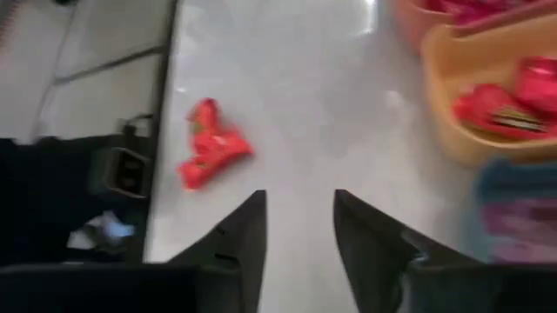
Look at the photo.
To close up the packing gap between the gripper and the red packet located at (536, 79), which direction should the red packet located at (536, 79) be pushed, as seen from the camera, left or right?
left
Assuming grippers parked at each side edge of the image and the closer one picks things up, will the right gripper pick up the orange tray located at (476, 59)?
yes
